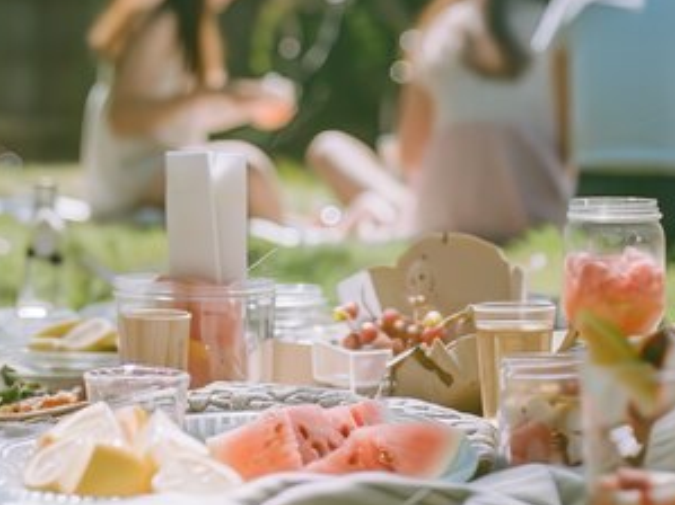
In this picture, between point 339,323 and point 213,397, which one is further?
point 339,323

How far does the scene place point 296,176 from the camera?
10.6 metres

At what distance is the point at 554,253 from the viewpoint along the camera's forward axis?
610 centimetres

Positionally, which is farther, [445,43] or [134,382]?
[445,43]

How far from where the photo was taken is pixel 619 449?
83.8 inches

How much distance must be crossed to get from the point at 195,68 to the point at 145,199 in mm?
629

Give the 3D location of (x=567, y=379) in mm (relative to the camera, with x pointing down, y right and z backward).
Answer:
(176, 317, -2464)

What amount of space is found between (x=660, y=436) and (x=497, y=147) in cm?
457

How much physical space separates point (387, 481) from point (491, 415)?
2.51ft

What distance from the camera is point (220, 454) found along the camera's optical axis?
2.58 meters

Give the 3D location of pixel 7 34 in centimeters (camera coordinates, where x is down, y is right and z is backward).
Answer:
(-154, -234, -1233)

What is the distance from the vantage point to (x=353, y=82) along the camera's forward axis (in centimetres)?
1267

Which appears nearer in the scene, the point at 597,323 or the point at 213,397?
the point at 597,323

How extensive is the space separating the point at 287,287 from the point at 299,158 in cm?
883

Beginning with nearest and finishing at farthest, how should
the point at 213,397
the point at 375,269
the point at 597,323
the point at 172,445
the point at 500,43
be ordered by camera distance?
the point at 597,323, the point at 172,445, the point at 213,397, the point at 375,269, the point at 500,43

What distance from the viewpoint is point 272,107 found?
6.70 m

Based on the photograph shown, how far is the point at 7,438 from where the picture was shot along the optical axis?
2.91 metres

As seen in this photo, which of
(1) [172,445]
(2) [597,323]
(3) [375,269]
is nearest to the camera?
(2) [597,323]

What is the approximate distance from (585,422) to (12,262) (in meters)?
4.54

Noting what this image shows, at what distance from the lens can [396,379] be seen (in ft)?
10.4

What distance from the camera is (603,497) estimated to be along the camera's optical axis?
2.03m

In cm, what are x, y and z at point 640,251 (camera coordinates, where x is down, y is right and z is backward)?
(0, 50, -297)

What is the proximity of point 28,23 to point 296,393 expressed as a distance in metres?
9.79
